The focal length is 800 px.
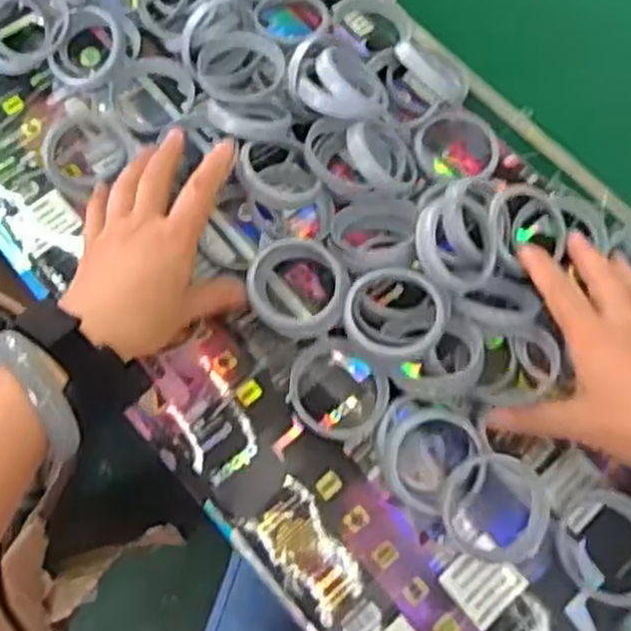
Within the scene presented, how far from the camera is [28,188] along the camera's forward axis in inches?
20.46

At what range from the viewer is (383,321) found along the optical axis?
50.8cm

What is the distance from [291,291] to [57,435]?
17.5 centimetres

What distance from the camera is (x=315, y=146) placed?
55.2 centimetres

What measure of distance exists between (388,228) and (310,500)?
0.610ft

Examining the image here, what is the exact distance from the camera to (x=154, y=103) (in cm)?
55.5

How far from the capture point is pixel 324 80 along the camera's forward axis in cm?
52.2

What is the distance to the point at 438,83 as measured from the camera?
1.866ft

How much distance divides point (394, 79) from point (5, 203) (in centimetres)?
29.0

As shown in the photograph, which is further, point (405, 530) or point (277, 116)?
point (277, 116)

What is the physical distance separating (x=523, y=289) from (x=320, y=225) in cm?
13.7

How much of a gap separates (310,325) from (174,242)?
103mm

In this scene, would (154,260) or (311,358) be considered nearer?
(154,260)

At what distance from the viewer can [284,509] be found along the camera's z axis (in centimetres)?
48.1

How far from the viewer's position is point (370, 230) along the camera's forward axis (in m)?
0.550

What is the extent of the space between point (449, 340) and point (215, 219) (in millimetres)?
169

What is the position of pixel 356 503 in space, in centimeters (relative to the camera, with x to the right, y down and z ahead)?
(2.2, 10.7, 48.7)

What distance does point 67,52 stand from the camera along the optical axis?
0.553m

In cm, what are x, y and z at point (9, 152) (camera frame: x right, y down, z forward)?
(-21.4, -11.3, 53.5)

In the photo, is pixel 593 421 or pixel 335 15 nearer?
pixel 593 421

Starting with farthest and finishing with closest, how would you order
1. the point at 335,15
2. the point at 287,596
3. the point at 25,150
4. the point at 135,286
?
the point at 335,15
the point at 25,150
the point at 287,596
the point at 135,286

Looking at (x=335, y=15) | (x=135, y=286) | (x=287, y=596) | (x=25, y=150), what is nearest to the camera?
(x=135, y=286)

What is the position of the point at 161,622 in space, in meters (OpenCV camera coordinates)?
(-0.212, 0.413, 1.128)
